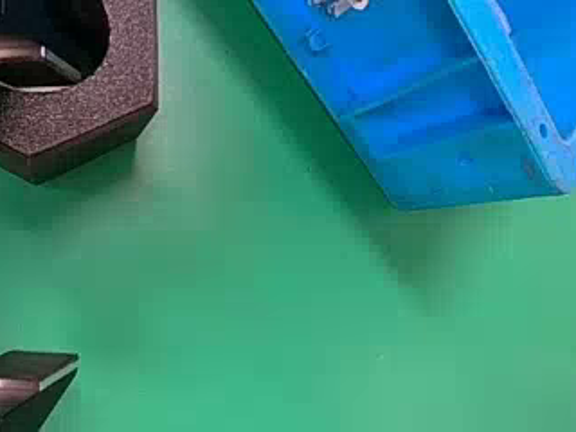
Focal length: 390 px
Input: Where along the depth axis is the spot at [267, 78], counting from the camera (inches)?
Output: 8.9
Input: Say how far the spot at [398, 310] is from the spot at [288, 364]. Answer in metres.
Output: 0.090
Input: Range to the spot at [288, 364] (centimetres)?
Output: 21.8
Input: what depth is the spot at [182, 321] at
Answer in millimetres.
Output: 188
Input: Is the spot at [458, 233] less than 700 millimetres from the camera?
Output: Yes.
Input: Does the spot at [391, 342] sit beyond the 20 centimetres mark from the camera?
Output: Yes.
